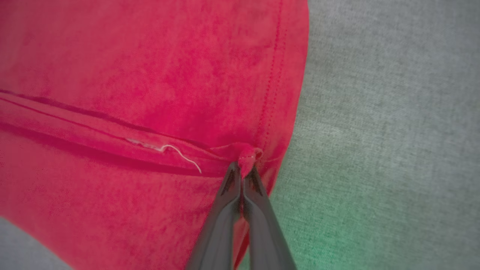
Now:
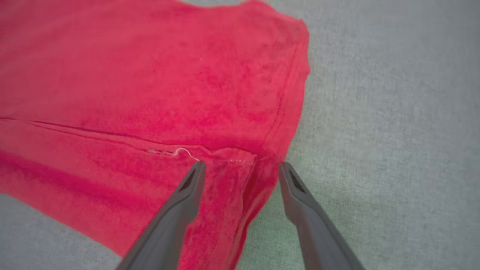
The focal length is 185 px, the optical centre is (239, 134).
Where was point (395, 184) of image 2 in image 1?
out of view
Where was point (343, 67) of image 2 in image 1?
[399, 110]
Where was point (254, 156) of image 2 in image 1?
moved
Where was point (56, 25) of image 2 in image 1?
out of view
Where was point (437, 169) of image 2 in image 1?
out of view
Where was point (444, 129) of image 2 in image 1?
out of view
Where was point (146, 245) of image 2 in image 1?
on the gripper
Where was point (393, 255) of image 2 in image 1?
out of view
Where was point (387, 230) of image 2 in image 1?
out of view
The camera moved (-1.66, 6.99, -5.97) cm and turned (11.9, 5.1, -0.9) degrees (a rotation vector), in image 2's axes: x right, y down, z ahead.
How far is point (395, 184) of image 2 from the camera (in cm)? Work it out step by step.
In image 1: out of view, so can't triangulate
Estimated depth ≈ 13.6 cm
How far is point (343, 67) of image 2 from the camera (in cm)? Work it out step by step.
In image 1: (399, 110)
Lens distortion: too large to triangulate
Estimated depth ≈ 16.5 cm
